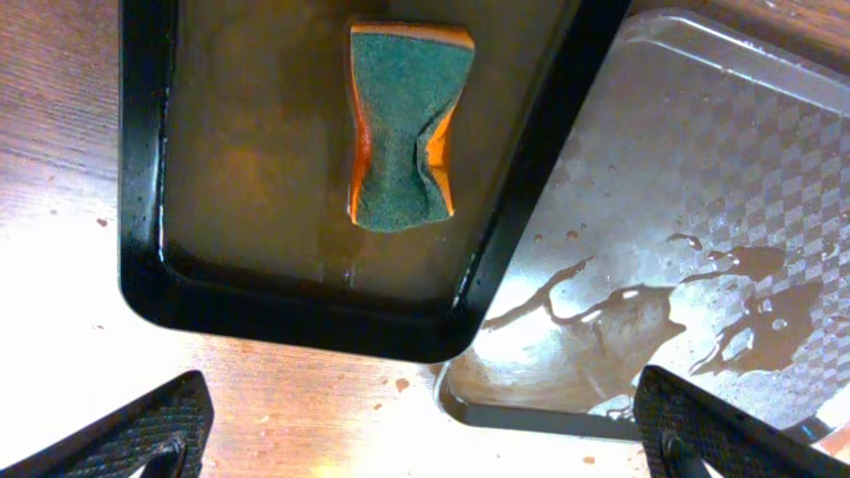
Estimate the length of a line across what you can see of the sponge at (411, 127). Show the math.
Physical size ≈ 9.2 cm
Endpoints: (411, 25), (411, 226)
Size in the image = 226 - 25 = 201 px
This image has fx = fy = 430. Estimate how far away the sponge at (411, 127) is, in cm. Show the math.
Distance from the camera = focal length × physical size / size in the image = 430 × 9.2 / 201 = 19.7 cm
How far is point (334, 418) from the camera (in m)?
0.331
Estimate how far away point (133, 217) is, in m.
0.207
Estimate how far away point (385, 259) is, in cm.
26.4
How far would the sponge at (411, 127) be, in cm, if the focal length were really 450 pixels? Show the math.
Distance from the camera = focal length × physical size / size in the image = 450 × 9.2 / 201 = 20.6 cm
